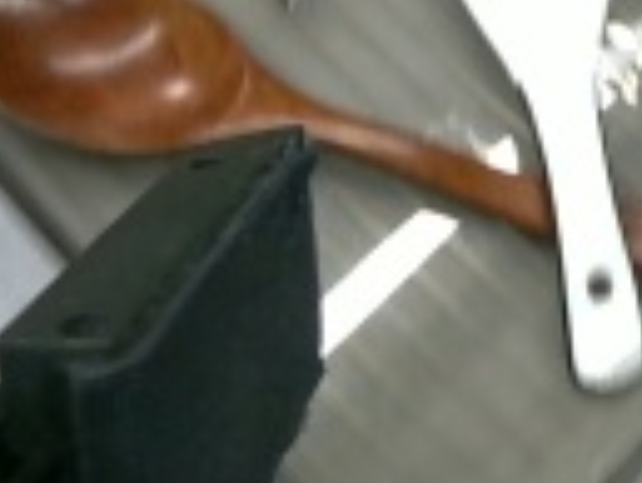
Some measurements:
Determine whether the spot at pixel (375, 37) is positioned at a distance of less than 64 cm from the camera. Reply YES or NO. YES.
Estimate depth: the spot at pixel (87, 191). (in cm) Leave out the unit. 25.2
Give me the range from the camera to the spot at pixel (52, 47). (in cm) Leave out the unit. 23.9
